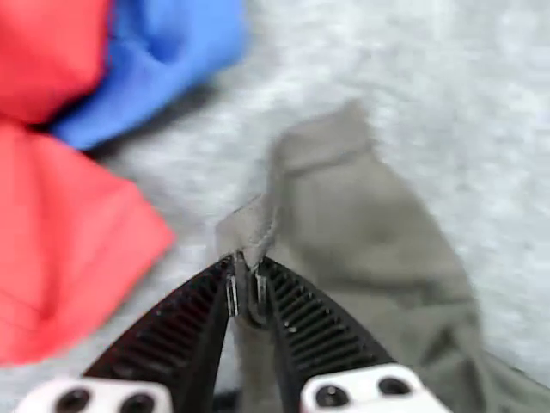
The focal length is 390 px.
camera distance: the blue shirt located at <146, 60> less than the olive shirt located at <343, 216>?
Yes.

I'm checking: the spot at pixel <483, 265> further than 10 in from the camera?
No.

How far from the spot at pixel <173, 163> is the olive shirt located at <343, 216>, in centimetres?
6.8 cm.

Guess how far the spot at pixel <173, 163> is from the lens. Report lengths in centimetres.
14.2 cm.

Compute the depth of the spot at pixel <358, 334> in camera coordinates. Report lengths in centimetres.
9.0 cm.

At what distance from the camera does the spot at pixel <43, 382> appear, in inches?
6.0 in.

